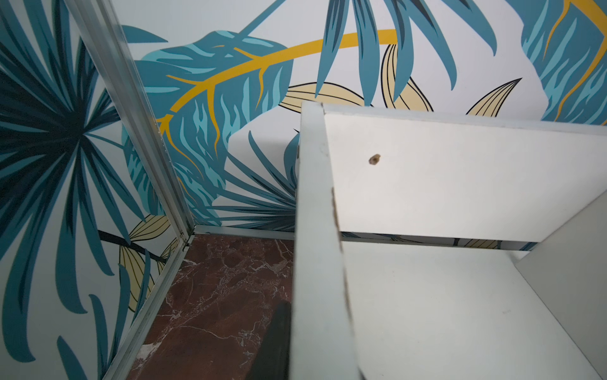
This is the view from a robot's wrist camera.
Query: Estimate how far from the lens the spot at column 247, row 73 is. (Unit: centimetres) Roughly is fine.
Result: 32
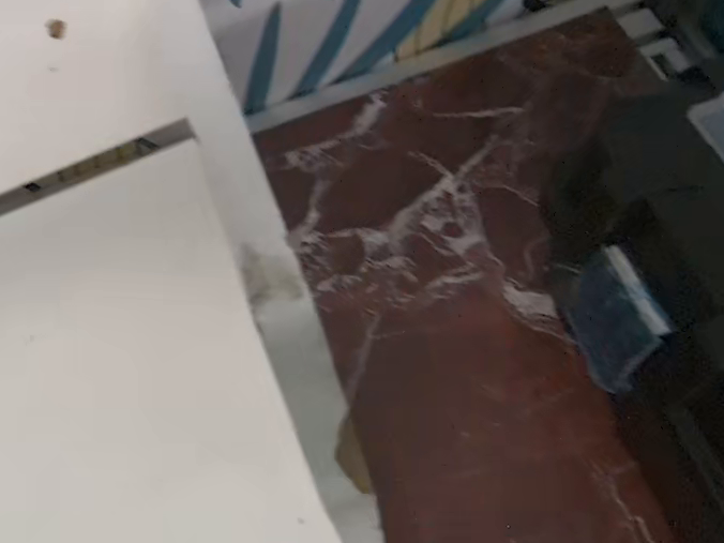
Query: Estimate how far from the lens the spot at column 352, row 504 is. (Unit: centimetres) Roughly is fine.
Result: 16
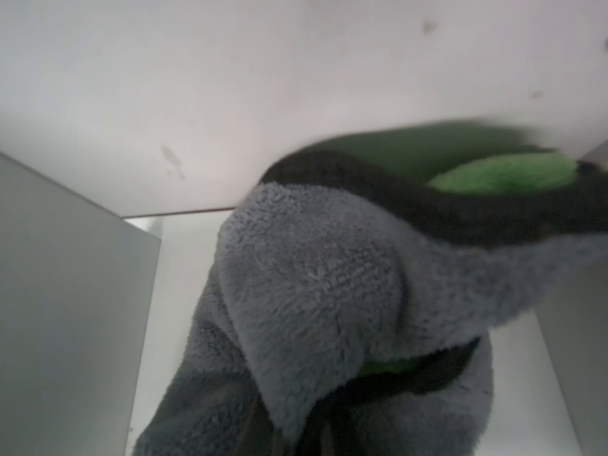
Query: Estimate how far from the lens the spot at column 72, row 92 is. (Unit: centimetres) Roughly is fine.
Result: 5
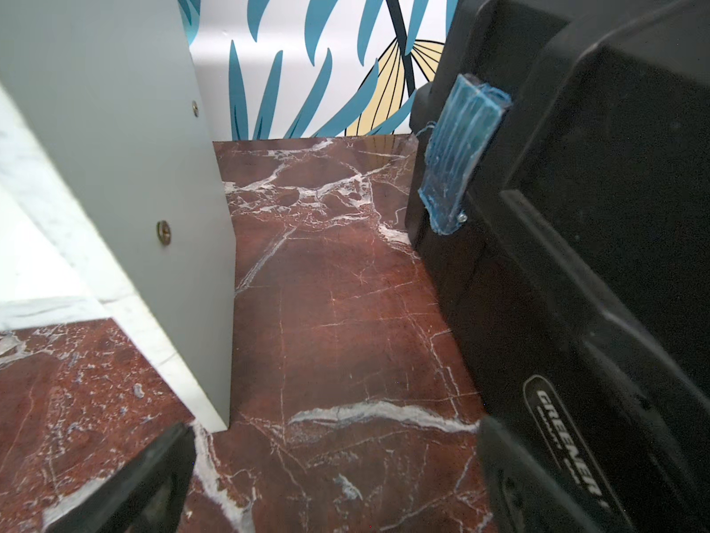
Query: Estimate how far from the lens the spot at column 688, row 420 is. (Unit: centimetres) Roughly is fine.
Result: 9
